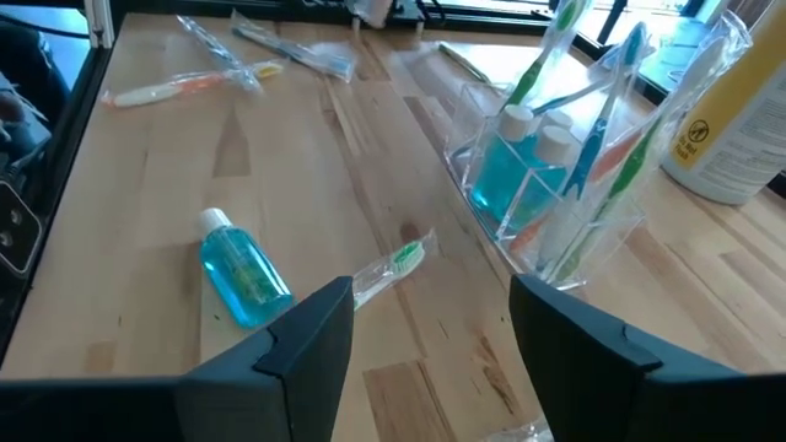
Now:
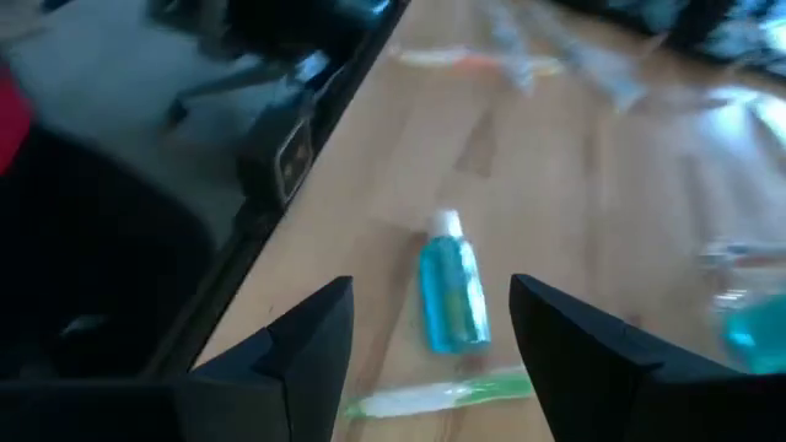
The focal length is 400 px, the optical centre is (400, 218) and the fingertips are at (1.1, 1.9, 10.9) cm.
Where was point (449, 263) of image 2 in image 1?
[228, 249]
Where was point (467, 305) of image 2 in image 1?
[259, 273]
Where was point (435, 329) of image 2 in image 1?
[237, 307]
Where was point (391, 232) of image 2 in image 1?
[166, 251]
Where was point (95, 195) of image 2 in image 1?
out of view
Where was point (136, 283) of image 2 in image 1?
out of view
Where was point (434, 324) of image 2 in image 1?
[234, 304]
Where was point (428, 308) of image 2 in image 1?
[223, 294]
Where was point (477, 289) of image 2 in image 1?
[261, 257]
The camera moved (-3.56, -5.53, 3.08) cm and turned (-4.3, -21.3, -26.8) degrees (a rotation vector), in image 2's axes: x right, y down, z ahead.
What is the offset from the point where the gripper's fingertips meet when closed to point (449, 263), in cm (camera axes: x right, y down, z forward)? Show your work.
In image 1: (228, 249)
Lens distortion: small
Corrected for the turn = (228, 249) rotated by (4.3, 21.3, 26.8) degrees = (392, 177)
Shift in y = 177 - 263 = -86 px
Pixels from centre = 177 - 218 = -41 px
Depth = (focal length * move down - pixels from centre * move ahead) / shift = (400 * (-5.53) - (-41) * 3.08) / (-86) = (-2212 - (-126.28)) / (-86) = -2085.72 / (-86) = 24.3 cm
Right of the camera = (x - centre x) * depth / focal length = (449 - 400) * 24.3 / 400 = 3.0 cm
Down from the camera = (y - centre y) * depth / focal length = (263 - 218) * 24.3 / 400 = 2.7 cm
From the fingertips = (right, down, depth) - fingertips = (3.0, 2.7, 24.3) - (1.1, 1.9, 10.9) = (1.9, 0.8, 13.4) cm
Between the fingers? no
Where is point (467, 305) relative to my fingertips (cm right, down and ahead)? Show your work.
In image 1: (259, 273)
Lens distortion: small
Corrected for the turn = (259, 273) rotated by (4.3, 21.3, 26.8) degrees = (406, 209)
Shift in y = 209 - 305 = -96 px
Pixels from centre = 209 - 218 = -9 px
Depth = (focal length * move down - pixels from centre * move ahead) / shift = (400 * (-5.53) - (-9) * 3.08) / (-96) = (-2212 - (-27.72)) / (-96) = -2184.28 / (-96) = 22.8 cm
Right of the camera = (x - centre x) * depth / focal length = (467 - 400) * 22.8 / 400 = 3.8 cm
Down from the camera = (y - centre y) * depth / focal length = (305 - 218) * 22.8 / 400 = 5.0 cm
From the fingertips = (right, down, depth) - fingertips = (3.8, 5.0, 22.8) - (1.1, 1.9, 10.9) = (2.7, 3.1, 11.9) cm
Between the fingers? no
